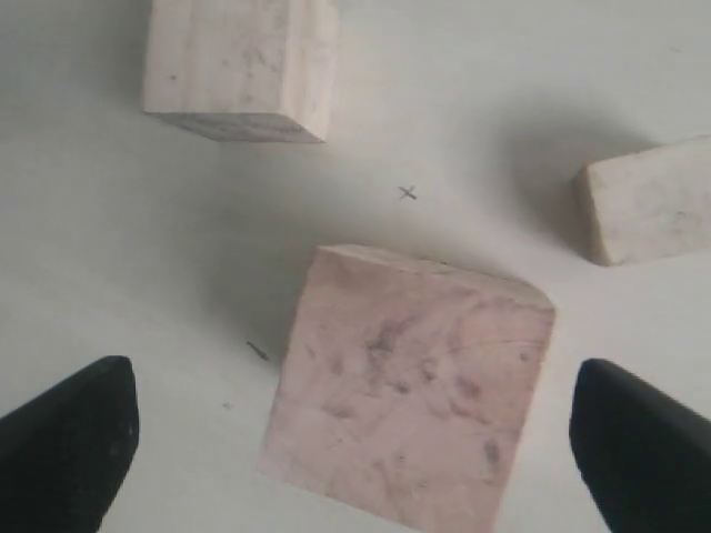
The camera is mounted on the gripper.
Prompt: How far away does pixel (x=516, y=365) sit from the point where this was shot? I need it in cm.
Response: 15.7 cm

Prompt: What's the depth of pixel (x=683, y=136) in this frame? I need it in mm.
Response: 222 mm

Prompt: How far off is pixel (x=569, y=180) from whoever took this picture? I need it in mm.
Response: 234 mm

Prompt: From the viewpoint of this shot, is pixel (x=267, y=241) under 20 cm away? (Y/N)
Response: N

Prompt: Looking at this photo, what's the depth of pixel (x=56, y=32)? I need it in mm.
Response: 298 mm

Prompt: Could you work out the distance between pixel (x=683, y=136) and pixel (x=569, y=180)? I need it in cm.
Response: 4.6 cm

